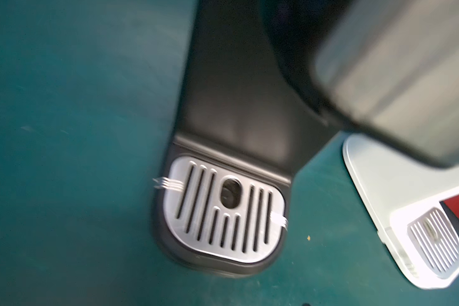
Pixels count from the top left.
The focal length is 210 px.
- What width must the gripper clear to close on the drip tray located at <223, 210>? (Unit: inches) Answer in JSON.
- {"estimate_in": 2.6}
